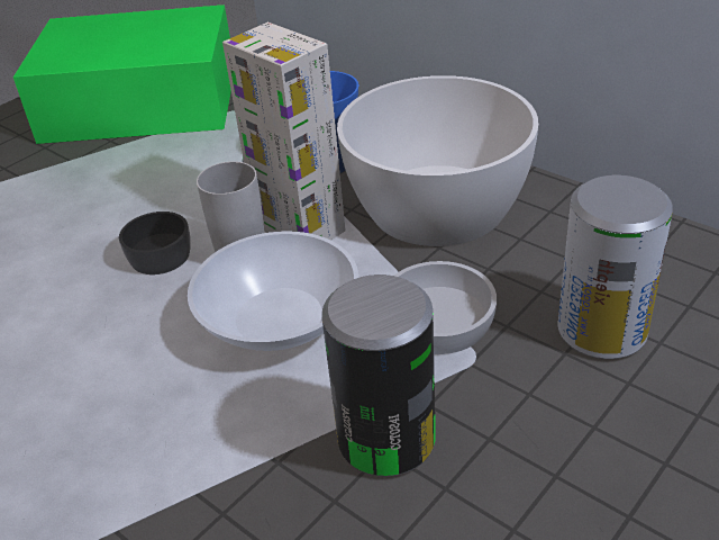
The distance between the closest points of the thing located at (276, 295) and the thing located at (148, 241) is 54mm.
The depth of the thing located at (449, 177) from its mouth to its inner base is 83mm.
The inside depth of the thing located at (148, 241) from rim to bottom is 21mm.
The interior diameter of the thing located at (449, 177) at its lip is 164mm.
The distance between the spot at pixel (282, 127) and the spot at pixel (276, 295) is 135mm.
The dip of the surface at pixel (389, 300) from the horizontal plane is 0°.
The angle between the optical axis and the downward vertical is 51°.
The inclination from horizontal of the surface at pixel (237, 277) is 47°.
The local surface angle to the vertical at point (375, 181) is 5°.
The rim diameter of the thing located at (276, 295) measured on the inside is 124mm.
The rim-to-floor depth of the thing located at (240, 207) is 78mm.
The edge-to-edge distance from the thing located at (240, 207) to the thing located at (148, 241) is 21mm.
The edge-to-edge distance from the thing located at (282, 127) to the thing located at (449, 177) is 5mm.
